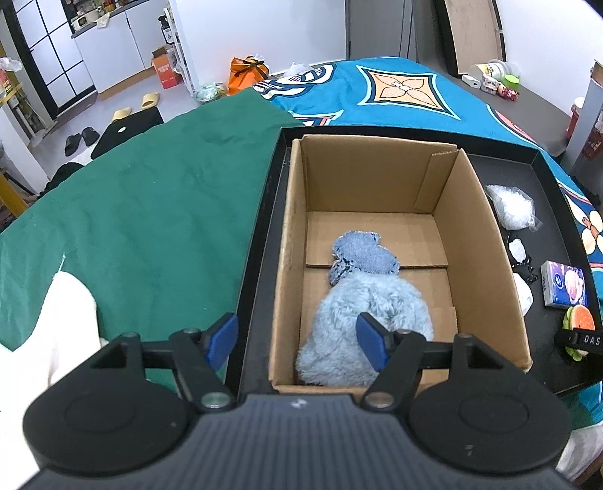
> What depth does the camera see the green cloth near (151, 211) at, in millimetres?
about 346 millimetres
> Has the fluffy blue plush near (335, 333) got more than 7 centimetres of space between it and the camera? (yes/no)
yes
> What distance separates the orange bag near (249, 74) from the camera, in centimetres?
about 111 centimetres
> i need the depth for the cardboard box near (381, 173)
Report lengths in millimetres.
about 247 millimetres
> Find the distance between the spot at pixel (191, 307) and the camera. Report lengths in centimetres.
about 27 centimetres
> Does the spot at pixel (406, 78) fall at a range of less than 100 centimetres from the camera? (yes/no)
yes
